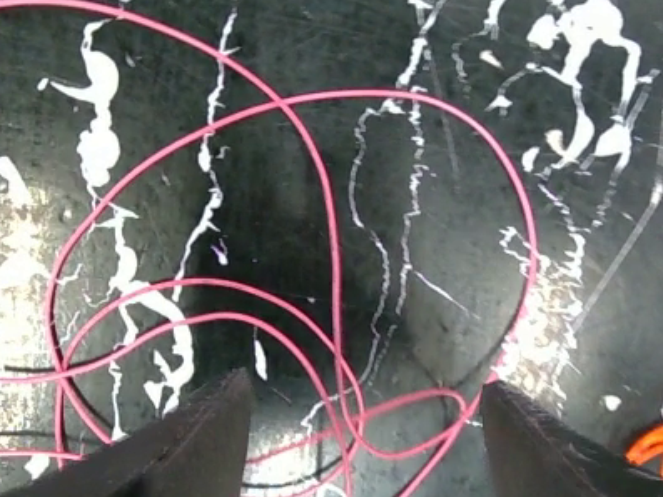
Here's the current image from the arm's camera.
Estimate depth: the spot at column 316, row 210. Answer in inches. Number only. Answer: 6.3
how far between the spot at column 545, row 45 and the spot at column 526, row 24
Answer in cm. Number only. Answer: 0.7
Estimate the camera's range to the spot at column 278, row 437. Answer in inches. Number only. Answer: 6.6
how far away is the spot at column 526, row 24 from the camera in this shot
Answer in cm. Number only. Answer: 16.2
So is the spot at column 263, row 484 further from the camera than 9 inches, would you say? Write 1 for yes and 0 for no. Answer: 0
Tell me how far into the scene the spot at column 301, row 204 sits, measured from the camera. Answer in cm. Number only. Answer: 16.0
